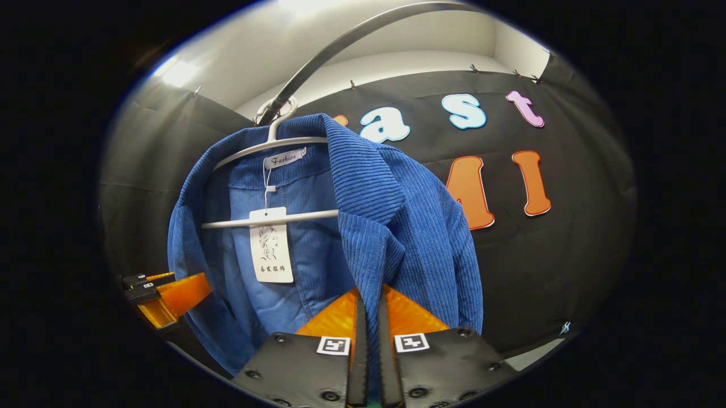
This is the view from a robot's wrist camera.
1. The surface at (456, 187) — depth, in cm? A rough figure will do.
65 cm
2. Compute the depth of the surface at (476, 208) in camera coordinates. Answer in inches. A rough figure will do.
24 in
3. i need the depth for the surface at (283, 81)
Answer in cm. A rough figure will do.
175 cm
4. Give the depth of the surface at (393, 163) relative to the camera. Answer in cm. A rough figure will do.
20 cm
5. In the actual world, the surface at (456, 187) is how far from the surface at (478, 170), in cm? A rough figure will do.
13 cm
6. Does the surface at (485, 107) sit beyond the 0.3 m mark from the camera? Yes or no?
yes
